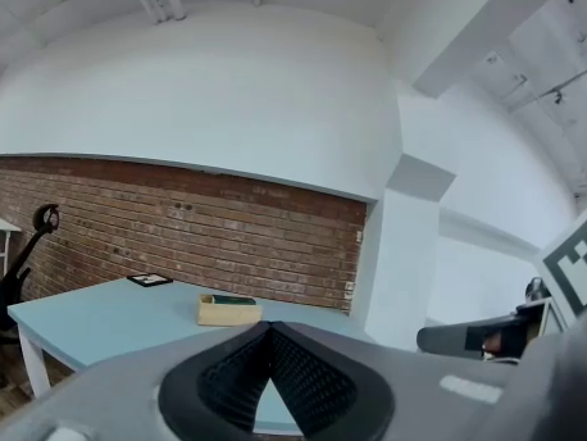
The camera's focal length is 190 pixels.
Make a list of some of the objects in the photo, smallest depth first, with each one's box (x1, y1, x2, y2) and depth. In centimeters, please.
1. wooden box: [197, 294, 263, 326]; 61.7 cm
2. black framed marker card: [127, 273, 173, 287]; 88.5 cm

